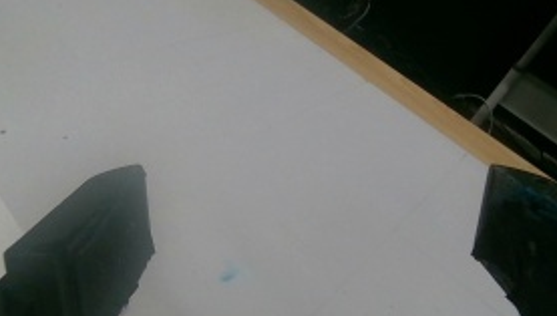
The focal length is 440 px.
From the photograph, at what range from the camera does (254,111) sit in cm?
34.7

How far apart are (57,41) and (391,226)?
0.929 ft

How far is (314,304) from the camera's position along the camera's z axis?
23.6 cm

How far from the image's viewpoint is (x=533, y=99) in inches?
59.34

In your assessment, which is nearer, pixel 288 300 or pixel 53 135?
pixel 288 300

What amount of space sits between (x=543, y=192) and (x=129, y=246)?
0.264ft

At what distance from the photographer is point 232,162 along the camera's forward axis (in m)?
0.297

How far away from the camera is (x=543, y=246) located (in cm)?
7.7

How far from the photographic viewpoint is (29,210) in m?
0.224

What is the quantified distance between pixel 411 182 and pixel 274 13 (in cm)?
29.2

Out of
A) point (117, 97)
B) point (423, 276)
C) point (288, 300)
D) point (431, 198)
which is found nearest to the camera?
point (288, 300)

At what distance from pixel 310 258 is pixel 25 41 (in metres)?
0.260

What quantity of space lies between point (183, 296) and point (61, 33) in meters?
0.243

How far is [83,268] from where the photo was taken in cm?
6.7

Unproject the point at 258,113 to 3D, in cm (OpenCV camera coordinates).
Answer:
(-1.6, -3.4, 34.7)

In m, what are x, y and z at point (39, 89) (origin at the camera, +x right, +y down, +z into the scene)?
(-0.159, -0.045, 0.291)

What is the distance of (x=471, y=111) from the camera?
164.9 centimetres

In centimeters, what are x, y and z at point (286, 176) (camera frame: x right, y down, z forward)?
(0.6, 1.3, 30.4)

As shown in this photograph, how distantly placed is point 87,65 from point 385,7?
5.834 feet

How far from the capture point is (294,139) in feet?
1.105

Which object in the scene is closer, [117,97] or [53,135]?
[53,135]

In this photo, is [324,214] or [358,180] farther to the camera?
[358,180]

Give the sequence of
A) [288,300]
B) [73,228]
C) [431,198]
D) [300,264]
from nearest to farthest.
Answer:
[73,228] < [288,300] < [300,264] < [431,198]
